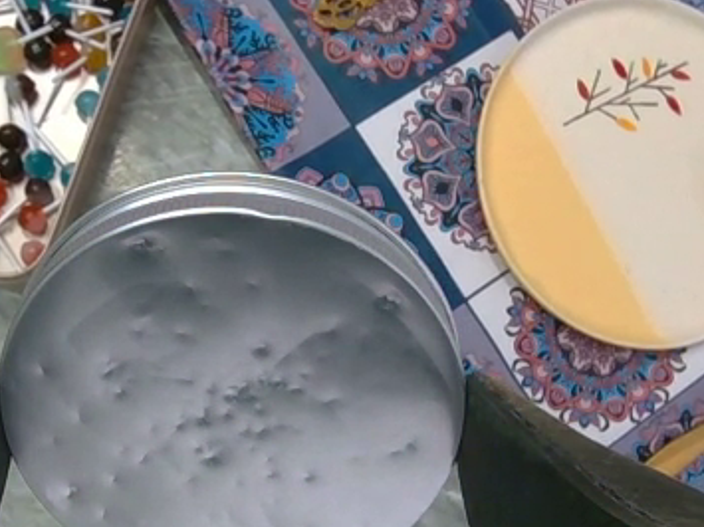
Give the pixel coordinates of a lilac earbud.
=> Not in frame
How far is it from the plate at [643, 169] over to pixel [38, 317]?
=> 0.422 m
